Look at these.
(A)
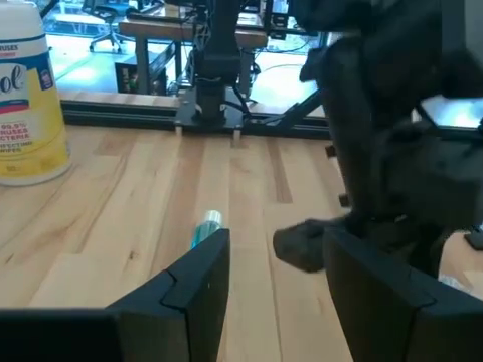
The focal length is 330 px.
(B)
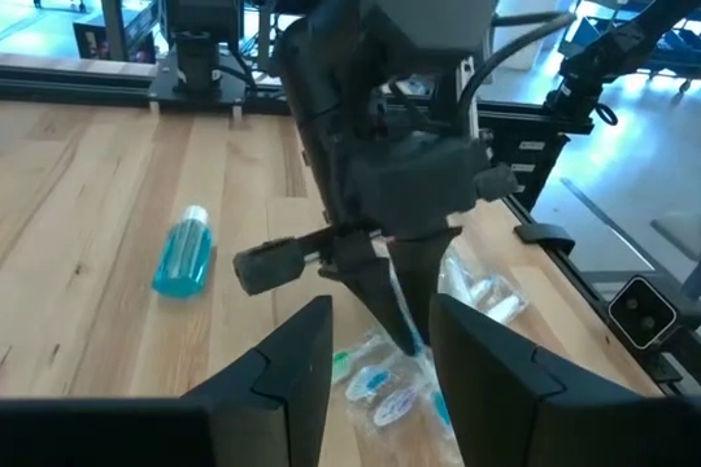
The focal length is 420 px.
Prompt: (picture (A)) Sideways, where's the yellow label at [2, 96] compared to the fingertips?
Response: Left 11.4 inches

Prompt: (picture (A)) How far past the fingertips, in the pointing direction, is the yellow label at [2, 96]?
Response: 10.9 inches

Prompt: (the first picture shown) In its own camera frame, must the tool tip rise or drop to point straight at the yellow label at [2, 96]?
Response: Up

